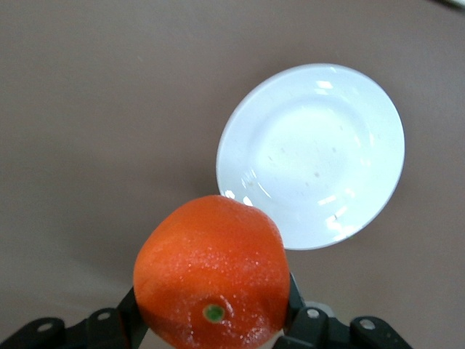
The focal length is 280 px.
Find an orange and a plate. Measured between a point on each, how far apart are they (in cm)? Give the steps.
Orange: pixel (212, 268), depth ≈ 11.2 cm
Plate: pixel (312, 149), depth ≈ 34.5 cm
Gap across the image ≈ 12.6 cm
Depth gap = 34.5 - 11.2 = 23.3 cm
Total distance = sqrt(gap across the image^2 + depth gap^2) = sqrt(12.6^2 + 23.3^2) = 26.5 cm
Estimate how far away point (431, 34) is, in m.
0.319
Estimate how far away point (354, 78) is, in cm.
29.8
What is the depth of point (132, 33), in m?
0.294
